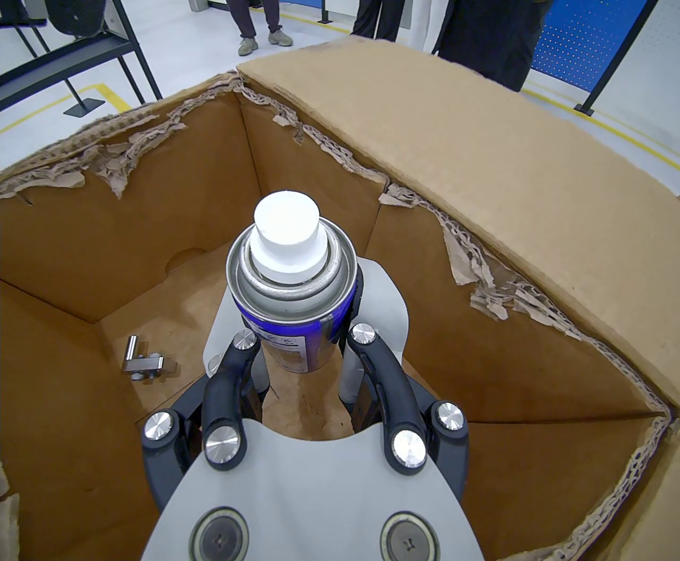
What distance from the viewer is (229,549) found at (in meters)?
0.043

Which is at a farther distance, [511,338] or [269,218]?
[511,338]

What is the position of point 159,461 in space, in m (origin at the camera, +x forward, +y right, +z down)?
(0.061, -0.042, 0.048)

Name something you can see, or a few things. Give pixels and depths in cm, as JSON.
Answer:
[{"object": "small metal bracket", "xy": [141, 364], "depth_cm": 21.3}]

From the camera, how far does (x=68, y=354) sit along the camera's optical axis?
0.179m

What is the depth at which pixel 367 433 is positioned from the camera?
62 millimetres

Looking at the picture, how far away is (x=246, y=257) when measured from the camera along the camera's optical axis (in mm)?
74

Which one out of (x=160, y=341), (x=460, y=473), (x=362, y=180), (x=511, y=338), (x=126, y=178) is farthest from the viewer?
(x=160, y=341)

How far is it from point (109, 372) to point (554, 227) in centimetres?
32.6

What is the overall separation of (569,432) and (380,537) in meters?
0.121

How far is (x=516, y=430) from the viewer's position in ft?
0.469

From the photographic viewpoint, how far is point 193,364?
23.3cm

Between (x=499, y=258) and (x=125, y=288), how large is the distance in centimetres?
29.6

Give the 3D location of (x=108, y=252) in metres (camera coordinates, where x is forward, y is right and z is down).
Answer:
(0.202, -0.180, -0.016)

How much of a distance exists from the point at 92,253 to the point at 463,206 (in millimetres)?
260

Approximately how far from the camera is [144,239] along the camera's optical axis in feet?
0.708

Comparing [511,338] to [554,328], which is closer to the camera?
[554,328]

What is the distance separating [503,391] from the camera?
0.459 ft
